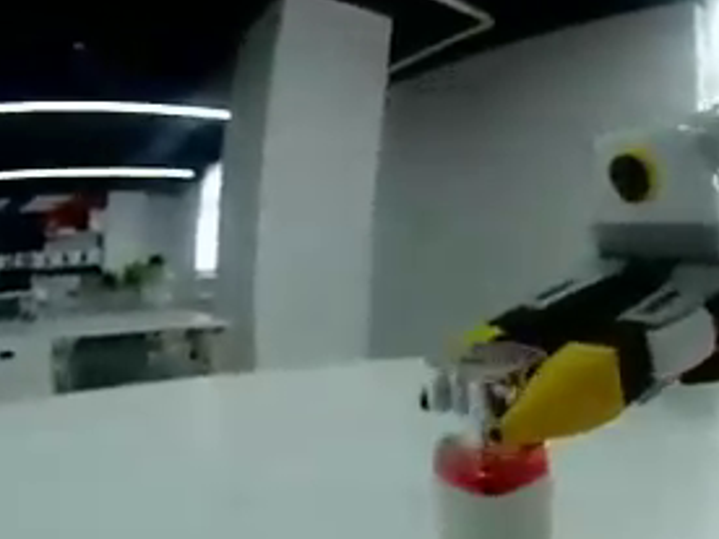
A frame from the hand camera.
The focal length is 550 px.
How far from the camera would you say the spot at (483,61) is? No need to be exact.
It's roughly 333 cm from the lens.
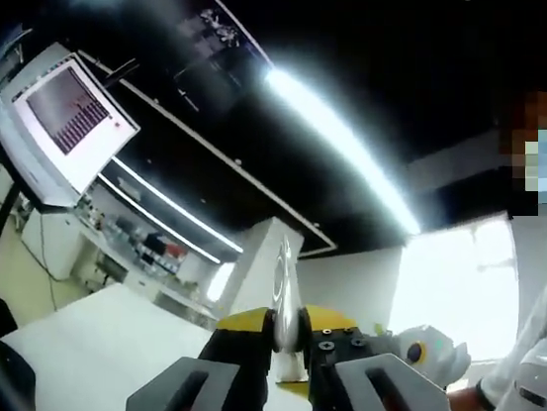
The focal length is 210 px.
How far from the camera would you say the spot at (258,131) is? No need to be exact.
It's roughly 242 cm from the lens.
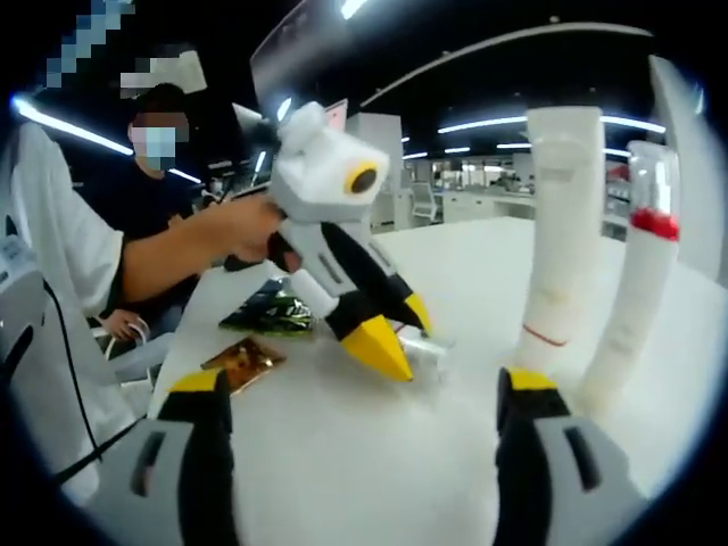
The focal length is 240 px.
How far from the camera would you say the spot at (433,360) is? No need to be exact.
It's roughly 15 cm from the lens.
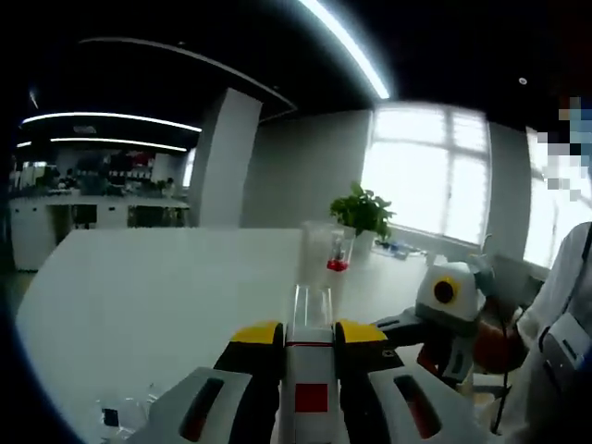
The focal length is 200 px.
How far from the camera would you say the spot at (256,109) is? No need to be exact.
It's roughly 259 cm from the lens.
